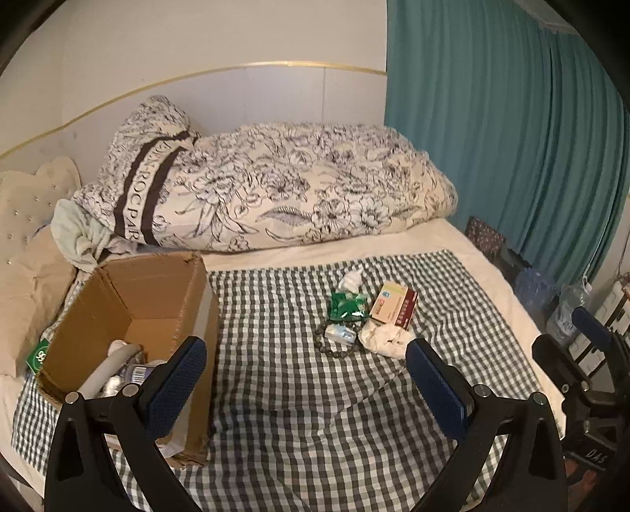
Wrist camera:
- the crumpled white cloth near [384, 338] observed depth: 35.7 cm
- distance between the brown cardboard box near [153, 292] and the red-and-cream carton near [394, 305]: 44.0 cm
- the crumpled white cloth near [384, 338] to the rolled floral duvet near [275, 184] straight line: 43.5 cm
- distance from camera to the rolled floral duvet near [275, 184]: 57.5 cm
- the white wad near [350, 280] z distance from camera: 46.1 cm
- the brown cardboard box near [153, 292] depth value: 37.5 cm
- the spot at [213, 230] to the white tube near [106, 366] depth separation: 31.2 cm
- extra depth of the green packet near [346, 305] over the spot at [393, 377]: 7.8 cm
